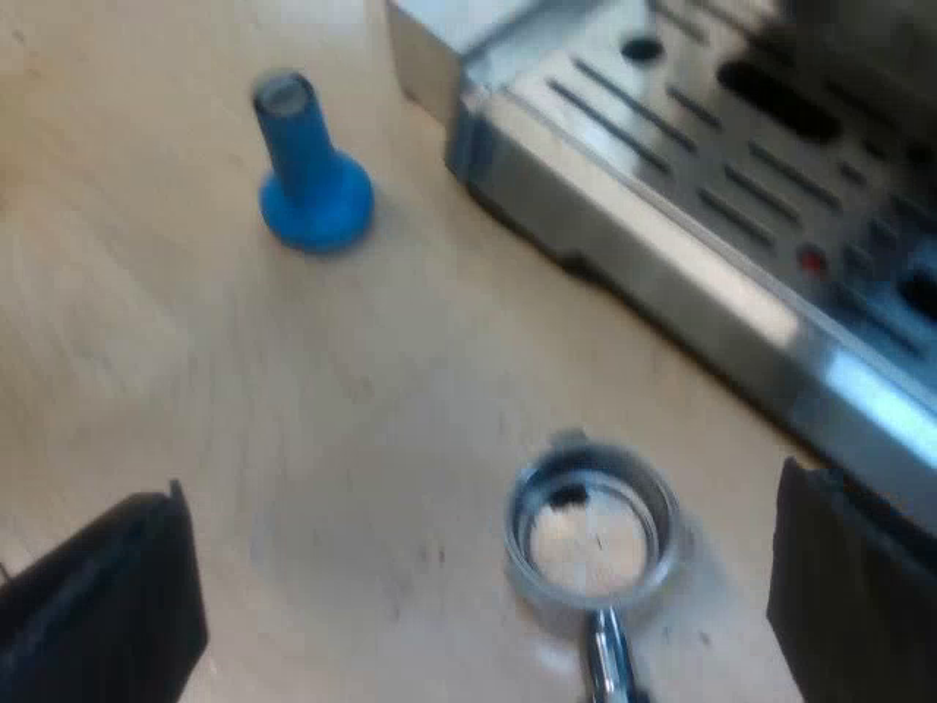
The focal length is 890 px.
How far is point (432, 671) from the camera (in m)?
0.314
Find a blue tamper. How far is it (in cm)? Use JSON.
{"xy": [308, 153], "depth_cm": 36.5}
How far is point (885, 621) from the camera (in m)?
0.084
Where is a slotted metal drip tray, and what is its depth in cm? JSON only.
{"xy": [703, 191], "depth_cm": 34.2}
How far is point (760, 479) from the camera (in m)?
0.346
